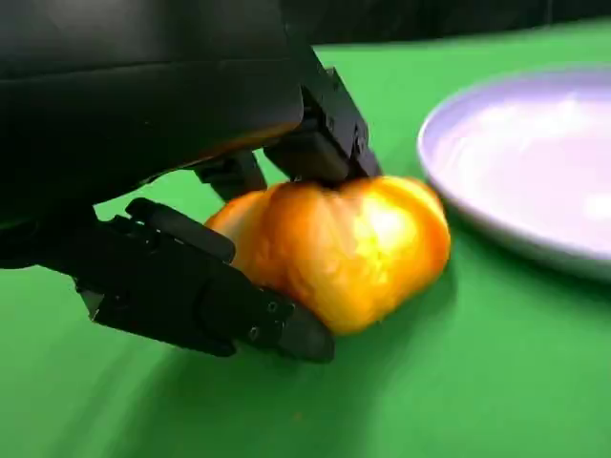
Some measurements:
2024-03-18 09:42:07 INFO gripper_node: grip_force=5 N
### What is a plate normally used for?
A plate is normally used for serving or holding food.

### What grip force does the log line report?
The log line reports a grip force of 5 N.

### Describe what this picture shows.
A black robotic gripper is holding a shiny orange-brown object that looks like a bread roll above a green surface, with a pale purplish plate to the right.

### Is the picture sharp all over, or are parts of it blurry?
Parts of it are blurry, including the background.

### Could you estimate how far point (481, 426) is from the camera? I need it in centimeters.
11.5cm

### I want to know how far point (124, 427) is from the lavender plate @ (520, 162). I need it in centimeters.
24.1cm

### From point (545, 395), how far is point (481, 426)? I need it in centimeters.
2.4cm

